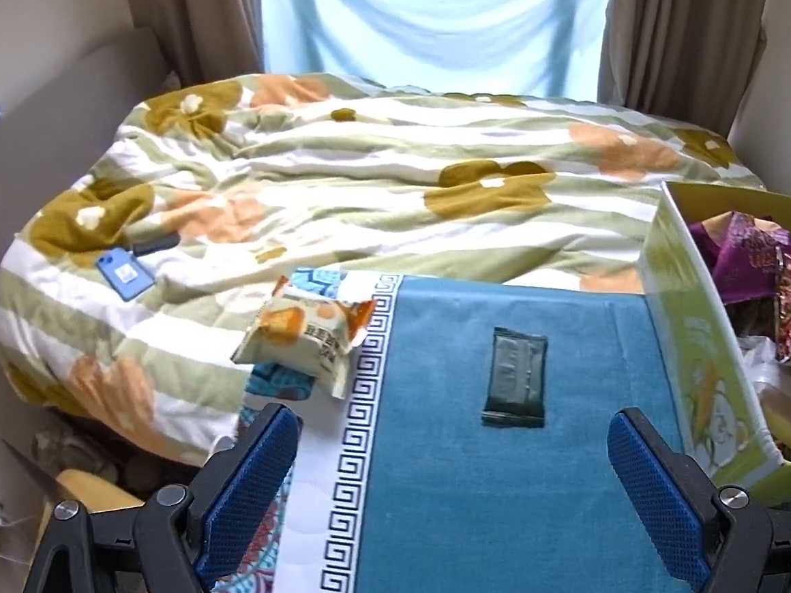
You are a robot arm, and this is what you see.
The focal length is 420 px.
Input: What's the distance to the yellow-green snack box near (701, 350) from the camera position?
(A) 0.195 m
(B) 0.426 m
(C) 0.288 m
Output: (C) 0.288 m
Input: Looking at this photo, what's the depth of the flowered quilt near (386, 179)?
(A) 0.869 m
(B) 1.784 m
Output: (A) 0.869 m
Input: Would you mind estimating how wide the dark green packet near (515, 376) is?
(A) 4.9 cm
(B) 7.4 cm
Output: (A) 4.9 cm
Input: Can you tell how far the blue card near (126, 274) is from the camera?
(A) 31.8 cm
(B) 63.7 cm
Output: (B) 63.7 cm
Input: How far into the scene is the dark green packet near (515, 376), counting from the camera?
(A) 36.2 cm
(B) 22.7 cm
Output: (A) 36.2 cm
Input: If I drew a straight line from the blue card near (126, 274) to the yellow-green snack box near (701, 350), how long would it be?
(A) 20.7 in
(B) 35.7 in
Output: (B) 35.7 in
